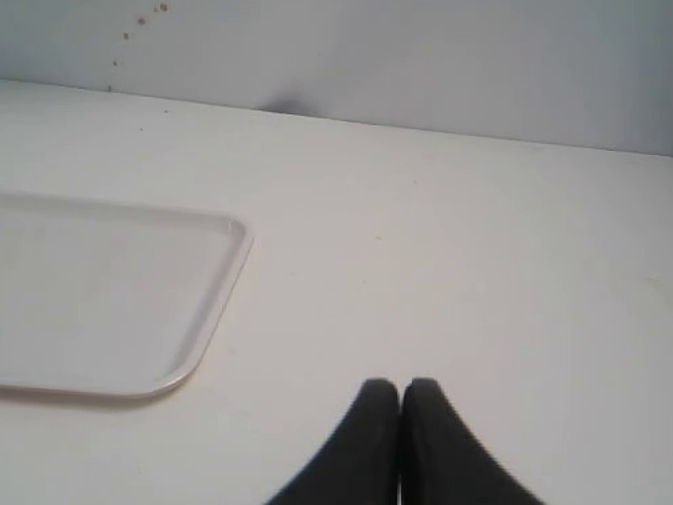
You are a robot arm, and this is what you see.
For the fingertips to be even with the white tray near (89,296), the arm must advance 29.0 centimetres.
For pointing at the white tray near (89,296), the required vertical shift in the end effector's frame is down.
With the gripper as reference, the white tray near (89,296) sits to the left.
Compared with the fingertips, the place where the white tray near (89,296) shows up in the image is higher.
